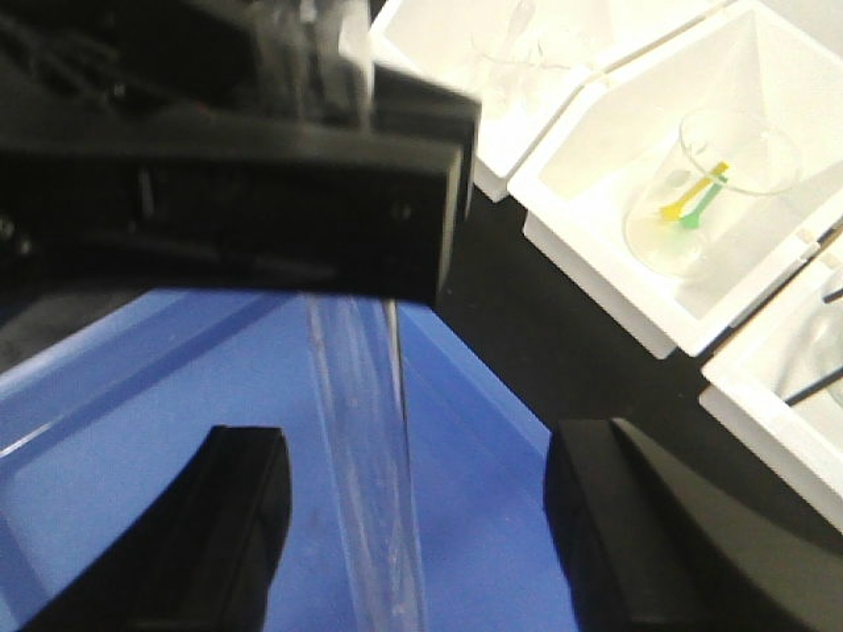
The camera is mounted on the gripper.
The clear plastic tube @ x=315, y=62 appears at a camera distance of 103mm.
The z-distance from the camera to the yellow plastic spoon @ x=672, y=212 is 444mm.
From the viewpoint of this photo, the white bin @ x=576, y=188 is 486mm away.
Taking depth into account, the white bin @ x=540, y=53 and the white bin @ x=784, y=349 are 298mm apart.
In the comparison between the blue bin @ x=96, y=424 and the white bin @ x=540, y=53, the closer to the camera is the blue bin.
